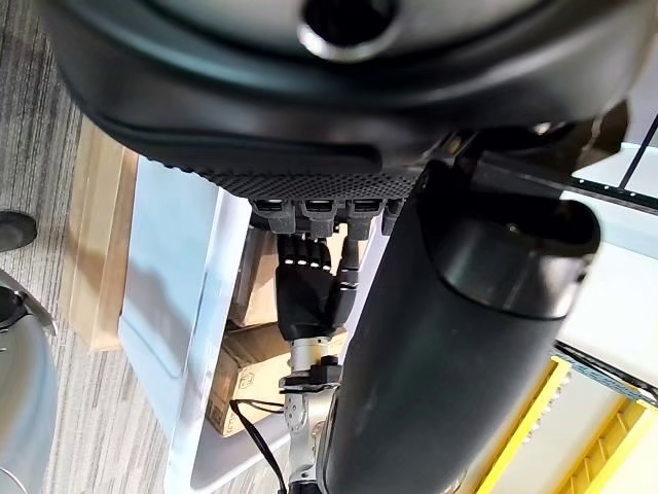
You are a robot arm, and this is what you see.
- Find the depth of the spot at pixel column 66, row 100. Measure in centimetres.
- 51.4 cm.
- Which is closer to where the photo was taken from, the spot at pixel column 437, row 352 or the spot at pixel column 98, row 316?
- The spot at pixel column 437, row 352.
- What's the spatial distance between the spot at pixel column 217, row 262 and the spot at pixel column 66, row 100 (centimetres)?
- 49.0 cm.
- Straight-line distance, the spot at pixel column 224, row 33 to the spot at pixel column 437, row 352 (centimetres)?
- 5.8 cm.
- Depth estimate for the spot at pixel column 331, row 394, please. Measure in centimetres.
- 33.6 cm.
